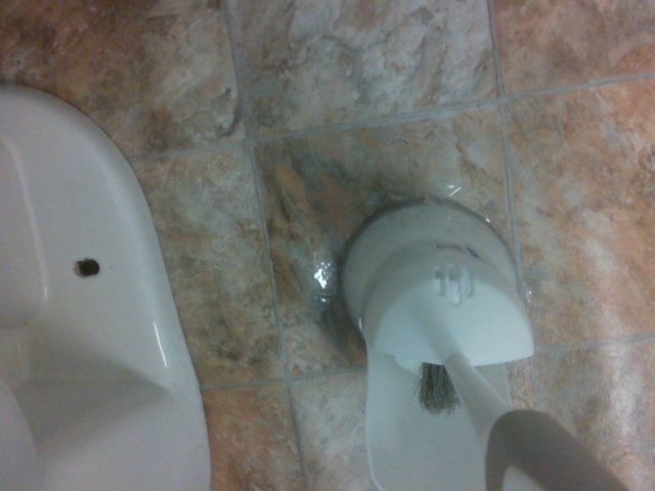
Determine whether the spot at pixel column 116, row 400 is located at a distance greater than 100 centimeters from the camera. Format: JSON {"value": false}
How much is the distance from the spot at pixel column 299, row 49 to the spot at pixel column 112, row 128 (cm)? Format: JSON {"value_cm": 16.5}
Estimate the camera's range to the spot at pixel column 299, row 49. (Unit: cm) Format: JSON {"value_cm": 48.2}
